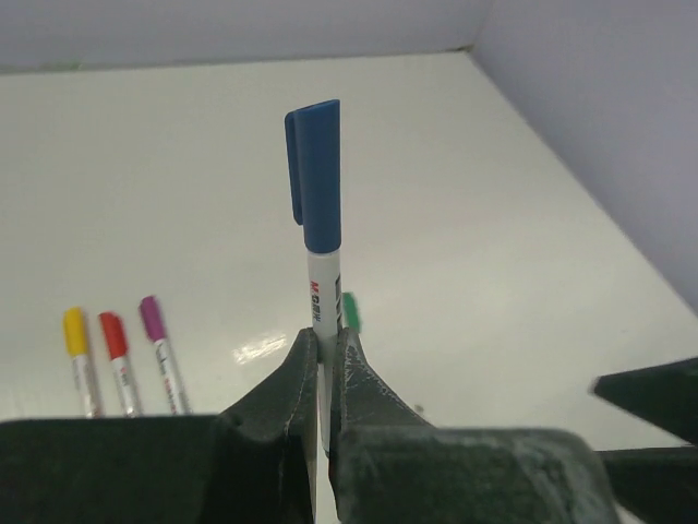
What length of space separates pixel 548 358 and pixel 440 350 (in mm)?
129

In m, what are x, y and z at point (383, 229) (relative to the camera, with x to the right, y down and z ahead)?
(0.033, -0.041, 0.486)

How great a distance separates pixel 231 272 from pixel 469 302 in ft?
0.828

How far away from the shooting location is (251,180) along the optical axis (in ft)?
1.545

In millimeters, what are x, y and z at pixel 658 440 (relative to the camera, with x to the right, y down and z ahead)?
(316, 182, 437)

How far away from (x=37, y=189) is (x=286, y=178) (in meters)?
0.240

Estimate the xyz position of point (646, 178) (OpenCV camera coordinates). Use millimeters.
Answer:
(422, -126, 607)

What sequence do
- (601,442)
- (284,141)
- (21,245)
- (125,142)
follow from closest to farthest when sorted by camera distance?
(21,245) → (601,442) → (125,142) → (284,141)

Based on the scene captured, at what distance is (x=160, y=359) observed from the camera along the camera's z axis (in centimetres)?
33.6

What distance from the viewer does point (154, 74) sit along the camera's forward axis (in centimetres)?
51.8

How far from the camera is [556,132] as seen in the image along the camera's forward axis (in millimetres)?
705

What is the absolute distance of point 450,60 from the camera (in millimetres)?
746

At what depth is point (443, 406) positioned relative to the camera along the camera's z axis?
1.281 ft

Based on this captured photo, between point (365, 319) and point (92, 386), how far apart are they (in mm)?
235

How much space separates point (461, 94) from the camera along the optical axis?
694 mm

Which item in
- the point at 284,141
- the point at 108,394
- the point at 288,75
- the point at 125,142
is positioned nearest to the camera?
the point at 108,394

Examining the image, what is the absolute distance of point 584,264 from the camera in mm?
552

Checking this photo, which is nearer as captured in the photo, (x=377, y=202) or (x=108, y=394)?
(x=108, y=394)

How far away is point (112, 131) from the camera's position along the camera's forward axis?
45.4 centimetres

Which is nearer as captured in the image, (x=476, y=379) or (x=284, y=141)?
(x=476, y=379)

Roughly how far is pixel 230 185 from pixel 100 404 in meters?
0.247

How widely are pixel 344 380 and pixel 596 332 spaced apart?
49.2 centimetres

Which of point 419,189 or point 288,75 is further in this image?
point 288,75
